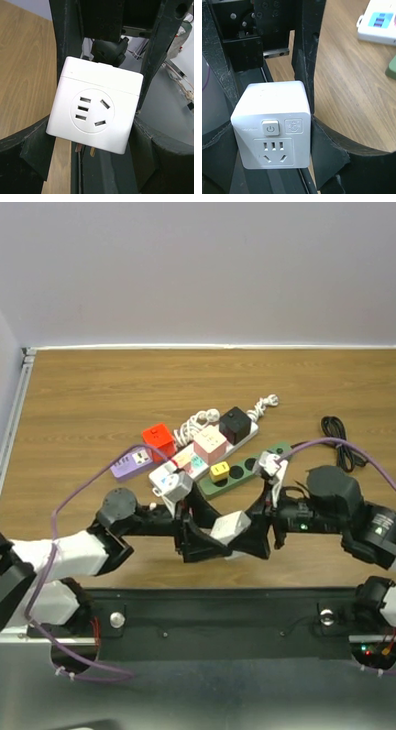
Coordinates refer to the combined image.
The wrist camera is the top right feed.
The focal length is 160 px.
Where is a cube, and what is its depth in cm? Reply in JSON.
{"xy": [273, 121], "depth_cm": 11.5}
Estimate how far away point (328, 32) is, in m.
0.357
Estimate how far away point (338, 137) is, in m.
0.092
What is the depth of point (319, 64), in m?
0.347
